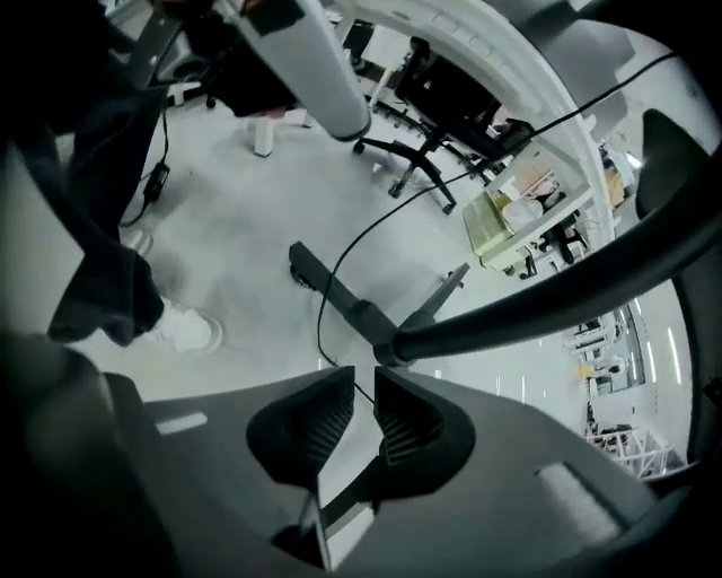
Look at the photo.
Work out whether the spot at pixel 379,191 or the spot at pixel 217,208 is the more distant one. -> The spot at pixel 379,191.
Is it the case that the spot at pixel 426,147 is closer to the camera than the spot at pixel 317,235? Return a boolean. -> False
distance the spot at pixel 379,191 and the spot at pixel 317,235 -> 0.410 m.
